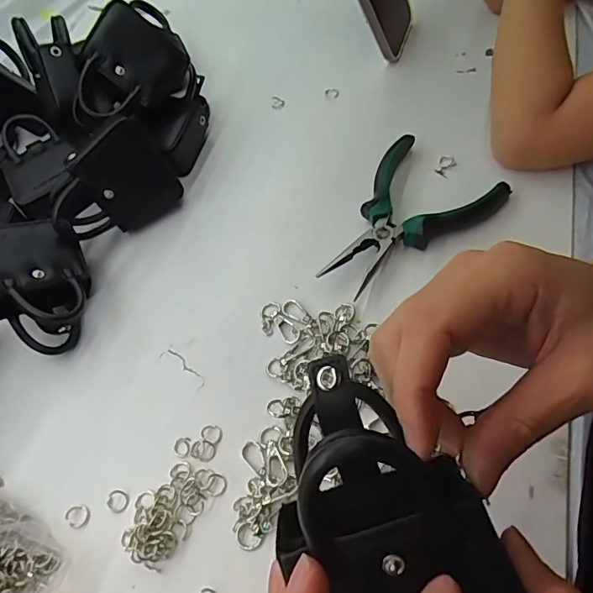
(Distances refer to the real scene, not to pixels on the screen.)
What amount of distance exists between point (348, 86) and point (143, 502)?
40.1cm

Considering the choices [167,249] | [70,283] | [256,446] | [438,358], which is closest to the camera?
[438,358]

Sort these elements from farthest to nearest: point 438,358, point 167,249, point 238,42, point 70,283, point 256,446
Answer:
point 238,42 → point 167,249 → point 70,283 → point 256,446 → point 438,358

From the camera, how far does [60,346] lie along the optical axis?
352mm

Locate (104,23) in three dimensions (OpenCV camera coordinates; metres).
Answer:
(-0.155, -0.221, 0.392)

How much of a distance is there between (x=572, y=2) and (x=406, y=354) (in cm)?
50.1

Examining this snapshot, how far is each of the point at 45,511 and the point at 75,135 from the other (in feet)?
0.977

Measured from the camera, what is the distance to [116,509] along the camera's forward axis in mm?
298

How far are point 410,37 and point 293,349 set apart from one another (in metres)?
0.364

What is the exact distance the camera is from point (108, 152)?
0.366 meters

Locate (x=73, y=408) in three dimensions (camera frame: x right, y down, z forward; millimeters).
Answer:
(-156, 79, 341)

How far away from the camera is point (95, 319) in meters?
0.371

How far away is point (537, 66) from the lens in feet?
1.158

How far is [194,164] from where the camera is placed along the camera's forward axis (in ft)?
1.453

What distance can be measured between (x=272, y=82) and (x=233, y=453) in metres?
0.354

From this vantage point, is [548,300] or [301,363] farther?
[301,363]

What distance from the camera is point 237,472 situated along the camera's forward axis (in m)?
0.301

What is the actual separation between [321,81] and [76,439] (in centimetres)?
38.1

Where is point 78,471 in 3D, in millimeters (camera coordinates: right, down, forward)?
(-141, 114, 315)

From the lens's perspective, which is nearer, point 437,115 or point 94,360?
point 94,360

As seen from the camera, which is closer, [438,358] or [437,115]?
[438,358]

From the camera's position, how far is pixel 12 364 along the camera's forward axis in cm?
36.2

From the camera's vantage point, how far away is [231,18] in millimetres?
550
